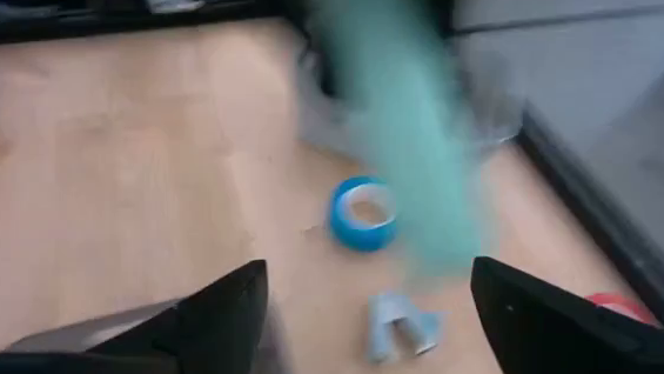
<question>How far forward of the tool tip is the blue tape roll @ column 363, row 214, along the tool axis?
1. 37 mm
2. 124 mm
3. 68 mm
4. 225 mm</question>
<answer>4</answer>
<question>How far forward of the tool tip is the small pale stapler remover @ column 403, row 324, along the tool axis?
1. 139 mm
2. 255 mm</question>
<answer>1</answer>
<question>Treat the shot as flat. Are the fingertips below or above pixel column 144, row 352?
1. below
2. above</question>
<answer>2</answer>
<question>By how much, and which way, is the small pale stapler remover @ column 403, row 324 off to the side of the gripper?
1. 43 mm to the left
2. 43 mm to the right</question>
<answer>2</answer>
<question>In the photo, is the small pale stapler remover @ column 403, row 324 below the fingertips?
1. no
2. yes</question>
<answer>2</answer>
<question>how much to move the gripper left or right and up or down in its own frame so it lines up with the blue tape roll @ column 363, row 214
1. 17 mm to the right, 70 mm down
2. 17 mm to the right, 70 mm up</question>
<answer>1</answer>
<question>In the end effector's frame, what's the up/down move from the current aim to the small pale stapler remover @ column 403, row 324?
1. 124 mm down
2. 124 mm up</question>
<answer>1</answer>
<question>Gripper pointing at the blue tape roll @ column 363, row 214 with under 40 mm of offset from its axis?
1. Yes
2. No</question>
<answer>2</answer>
